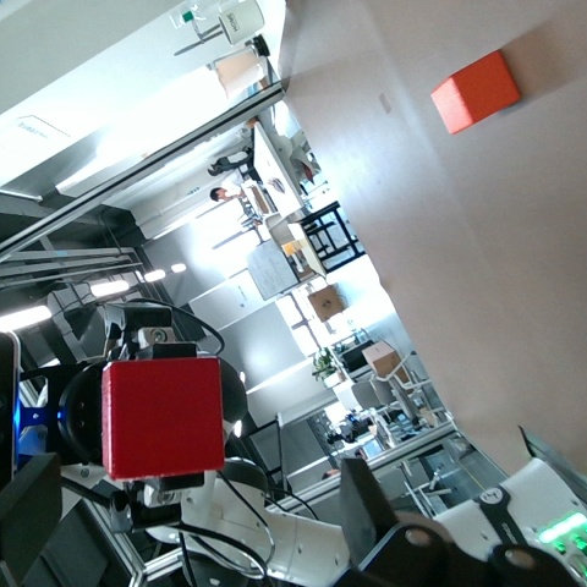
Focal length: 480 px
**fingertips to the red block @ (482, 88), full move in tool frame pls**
right by 0.241 metres, up by 0.219 metres and forward by 0.296 metres

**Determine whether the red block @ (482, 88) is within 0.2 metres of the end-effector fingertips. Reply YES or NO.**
NO

